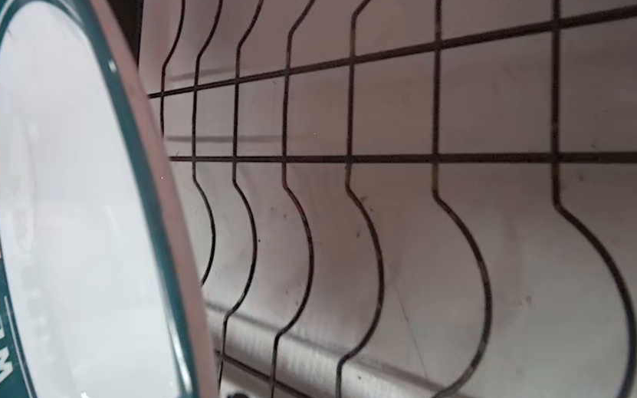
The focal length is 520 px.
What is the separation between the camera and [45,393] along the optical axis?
175 millimetres

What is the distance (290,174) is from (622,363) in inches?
5.28

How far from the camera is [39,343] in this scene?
0.584 ft

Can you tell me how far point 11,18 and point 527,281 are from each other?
0.176 meters

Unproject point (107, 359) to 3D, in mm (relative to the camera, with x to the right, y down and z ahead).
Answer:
(-63, 44, 149)

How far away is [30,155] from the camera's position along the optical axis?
0.159 m

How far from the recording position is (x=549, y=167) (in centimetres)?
17.7

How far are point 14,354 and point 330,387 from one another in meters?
0.133

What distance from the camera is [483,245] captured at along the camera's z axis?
0.195 metres

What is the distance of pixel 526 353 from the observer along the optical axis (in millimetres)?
188

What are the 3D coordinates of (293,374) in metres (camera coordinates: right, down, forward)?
(-0.015, 0.076, 0.257)

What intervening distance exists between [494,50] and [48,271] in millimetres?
167

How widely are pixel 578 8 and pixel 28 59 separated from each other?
0.532 ft

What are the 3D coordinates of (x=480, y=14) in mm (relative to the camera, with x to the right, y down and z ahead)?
(52, -59, 184)

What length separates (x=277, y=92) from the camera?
0.815 feet

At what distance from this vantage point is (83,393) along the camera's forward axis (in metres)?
0.160

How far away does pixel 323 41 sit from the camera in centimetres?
22.7
